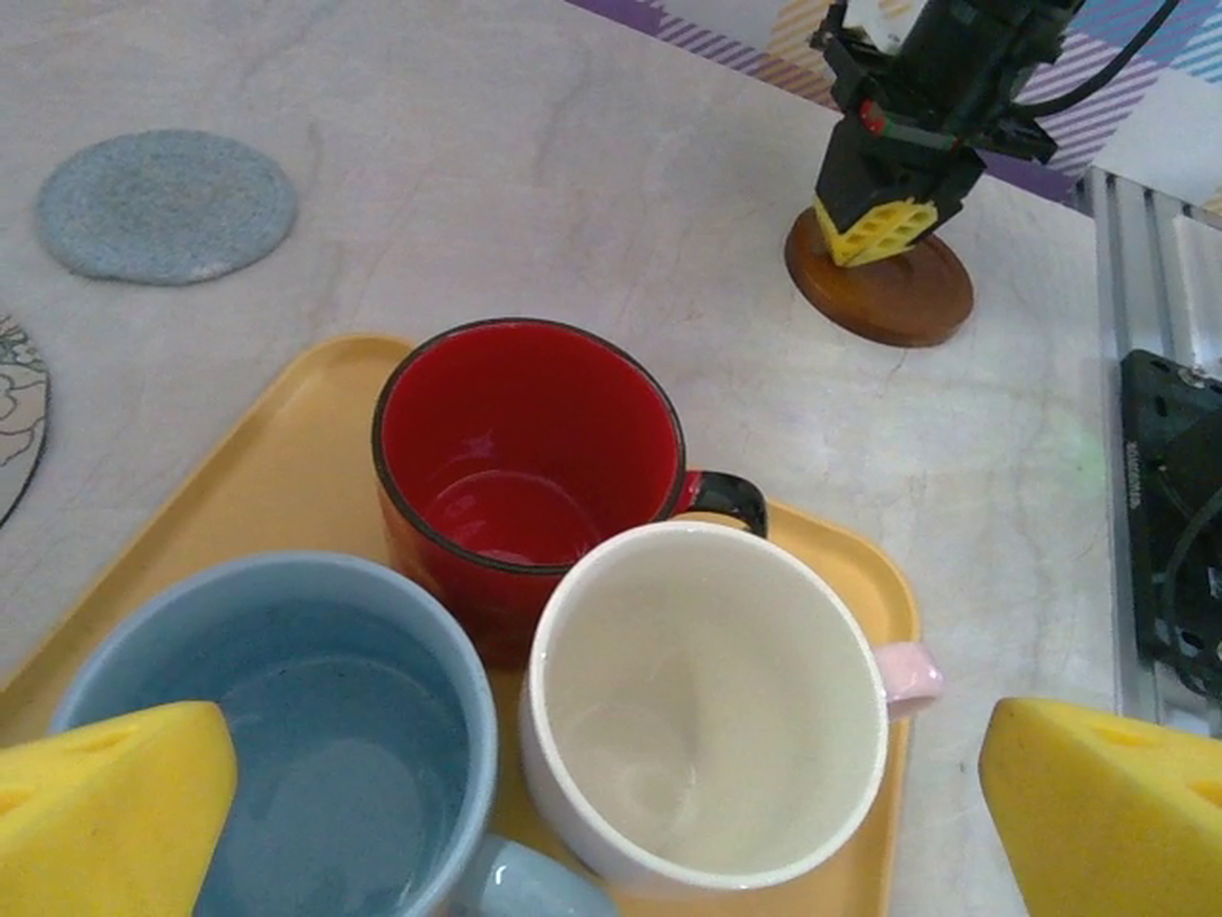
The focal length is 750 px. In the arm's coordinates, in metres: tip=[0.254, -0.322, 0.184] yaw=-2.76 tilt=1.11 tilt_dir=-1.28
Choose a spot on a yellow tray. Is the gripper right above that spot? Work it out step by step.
Yellow tray: pixel (287, 482)
Going straight down, the gripper lands at: (530, 863)
Offset right in the picture: about -0.091 m
Offset up in the picture: about 0.136 m
Picture right, in the arm's axes = (cos(yaw), sin(yaw)) = (cos(-2.76), sin(-2.76)) = (-0.928, -0.372)
Picture up, in the arm's axes = (-sin(yaw), cos(yaw)) = (0.372, -0.928)
Move = offset right * picture right + offset up * picture up = -0.091 * (-0.928, -0.372) + 0.136 * (0.372, -0.928) = (0.135, -0.092) m
Target = tip + move = (0.254, -0.322) + (0.135, -0.092) = (0.389, -0.414) m
Length of the move = sqrt(0.135^2 + (-0.092)^2) = 0.163 m
Lined up (within 0.02 m)? 0.163 >= 0.02, so no
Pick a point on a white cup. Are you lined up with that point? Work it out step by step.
White cup: pixel (707, 688)
Going straight down, the gripper lands at: (530, 863)
Offset right in the picture: about 0.057 m
Offset up in the picture: about 0.056 m
Picture right, in the arm's axes = (cos(yaw), sin(yaw)) = (cos(-2.76), sin(-2.76)) = (-0.928, -0.372)
Picture up, in the arm's axes = (-sin(yaw), cos(yaw)) = (0.372, -0.928)
Move = offset right * picture right + offset up * picture up = 0.057 * (-0.928, -0.372) + 0.056 * (0.372, -0.928) = (-0.032, -0.073) m
Target = tip + move = (0.254, -0.322) + (-0.032, -0.073) = (0.222, -0.395) m
Length of the move = sqrt((-0.032)^2 + (-0.073)^2) = 0.080 m
Lined up (within 0.02 m)? 0.080 >= 0.02, so no
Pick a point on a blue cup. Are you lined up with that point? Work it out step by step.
Blue cup: pixel (350, 688)
Going straight down, the gripper lands at: (530, 863)
Offset right in the picture: about -0.053 m
Offset up in the picture: about 0.058 m
Picture right, in the arm's axes = (cos(yaw), sin(yaw)) = (cos(-2.76), sin(-2.76)) = (-0.928, -0.372)
Picture up, in the arm's axes = (-sin(yaw), cos(yaw)) = (0.372, -0.928)
Move = offset right * picture right + offset up * picture up = -0.053 * (-0.928, -0.372) + 0.058 * (0.372, -0.928) = (0.071, -0.034) m
Target = tip + move = (0.254, -0.322) + (0.071, -0.034) = (0.325, -0.356) m
Length of the move = sqrt(0.071^2 + (-0.034)^2) = 0.079 m
Lined up (within 0.02 m)? 0.079 >= 0.02, so no
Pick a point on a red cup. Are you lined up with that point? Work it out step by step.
Red cup: pixel (527, 440)
Going straight down, the gripper lands at: (530, 863)
Offset right in the picture: about -0.004 m
Offset up in the picture: about 0.145 m
Picture right, in the arm's axes = (cos(yaw), sin(yaw)) = (cos(-2.76), sin(-2.76)) = (-0.928, -0.372)
Picture up, in the arm's axes = (-sin(yaw), cos(yaw)) = (0.372, -0.928)
Move = offset right * picture right + offset up * picture up = -0.004 * (-0.928, -0.372) + 0.145 * (0.372, -0.928) = (0.058, -0.133) m
Target = tip + move = (0.254, -0.322) + (0.058, -0.133) = (0.312, -0.455) m
Length of the move = sqrt(0.058^2 + (-0.133)^2) = 0.145 m
Lined up (within 0.02 m)? 0.145 >= 0.02, so no
